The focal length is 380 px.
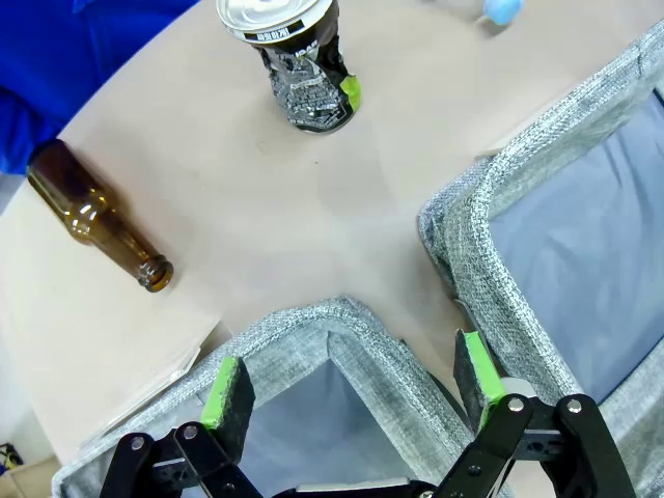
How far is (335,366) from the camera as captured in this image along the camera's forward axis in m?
0.240

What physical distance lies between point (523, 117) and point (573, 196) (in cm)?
6.8

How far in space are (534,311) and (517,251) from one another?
42 millimetres

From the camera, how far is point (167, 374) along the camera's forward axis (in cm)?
26.0

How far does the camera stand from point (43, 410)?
0.282 meters

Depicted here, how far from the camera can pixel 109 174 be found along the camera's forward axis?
0.949ft

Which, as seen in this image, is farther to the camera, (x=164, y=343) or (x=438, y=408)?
(x=164, y=343)

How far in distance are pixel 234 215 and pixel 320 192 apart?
0.211ft

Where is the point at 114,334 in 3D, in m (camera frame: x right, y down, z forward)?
(-0.182, 0.066, 0.273)

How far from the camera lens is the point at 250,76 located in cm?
27.6

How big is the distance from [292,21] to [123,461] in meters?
0.171

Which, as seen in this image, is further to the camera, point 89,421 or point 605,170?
point 89,421

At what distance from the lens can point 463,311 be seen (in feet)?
0.775

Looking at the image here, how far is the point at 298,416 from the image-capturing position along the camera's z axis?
0.792 ft

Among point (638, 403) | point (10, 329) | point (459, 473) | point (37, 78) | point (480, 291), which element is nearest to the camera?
point (459, 473)

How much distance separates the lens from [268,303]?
0.256 metres

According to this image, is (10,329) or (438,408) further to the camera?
(10,329)

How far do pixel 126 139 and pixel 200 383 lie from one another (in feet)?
0.773

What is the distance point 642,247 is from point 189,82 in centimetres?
38.9

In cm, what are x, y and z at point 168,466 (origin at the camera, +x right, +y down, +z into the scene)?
(-4.6, 5.9, 8.7)

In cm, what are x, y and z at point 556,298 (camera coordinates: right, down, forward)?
(15.0, 2.9, 22.2)

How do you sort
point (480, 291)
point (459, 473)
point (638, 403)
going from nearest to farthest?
1. point (459, 473)
2. point (480, 291)
3. point (638, 403)

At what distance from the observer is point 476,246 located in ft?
0.418
